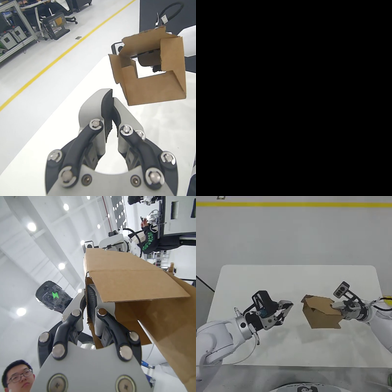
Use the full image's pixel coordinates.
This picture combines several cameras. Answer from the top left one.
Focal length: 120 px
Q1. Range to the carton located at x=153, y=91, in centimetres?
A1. It's about 16.1 cm away.

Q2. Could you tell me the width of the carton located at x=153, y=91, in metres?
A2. Around 0.089 m, I'd say.

